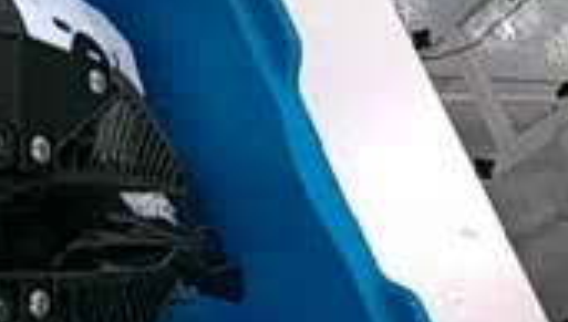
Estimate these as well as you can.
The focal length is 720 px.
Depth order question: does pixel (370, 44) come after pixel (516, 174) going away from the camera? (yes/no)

no

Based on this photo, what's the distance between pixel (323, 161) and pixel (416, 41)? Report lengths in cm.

~112.1 cm

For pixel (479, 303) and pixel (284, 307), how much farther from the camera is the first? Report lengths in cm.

About 12.2 cm further away.

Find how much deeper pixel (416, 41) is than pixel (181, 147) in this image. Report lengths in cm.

Roughly 104.8 cm.

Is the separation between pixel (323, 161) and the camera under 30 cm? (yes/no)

yes

